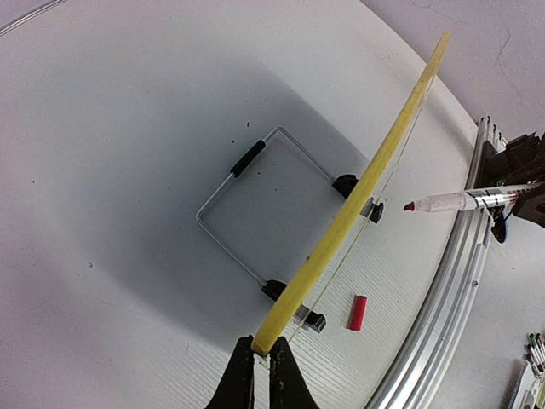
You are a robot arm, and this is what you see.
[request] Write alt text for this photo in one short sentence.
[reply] A gripper holds a long yellow item above a pale surface while another gripper holds a red-tipped marker.
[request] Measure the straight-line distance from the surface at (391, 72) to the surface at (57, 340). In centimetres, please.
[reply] 65.4 centimeters
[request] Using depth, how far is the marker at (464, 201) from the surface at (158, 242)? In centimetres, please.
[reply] 24.9 centimeters
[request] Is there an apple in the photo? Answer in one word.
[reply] No
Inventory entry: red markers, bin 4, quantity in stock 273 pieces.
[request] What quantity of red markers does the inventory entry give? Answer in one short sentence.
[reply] The entry gives 273 pieces in stock.
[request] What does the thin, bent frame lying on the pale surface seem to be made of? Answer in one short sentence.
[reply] It seems to be made of metal wire.
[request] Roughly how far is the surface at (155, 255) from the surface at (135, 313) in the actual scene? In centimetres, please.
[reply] 5.9 centimeters
